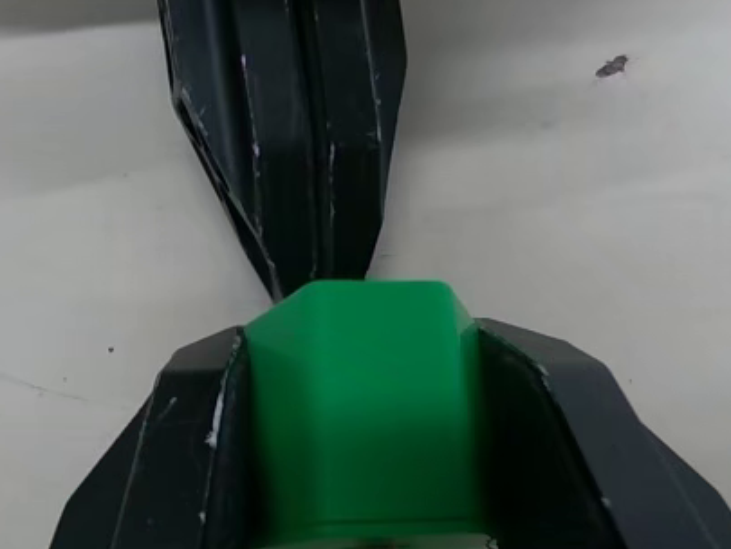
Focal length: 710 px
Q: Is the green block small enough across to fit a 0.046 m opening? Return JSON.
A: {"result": true}
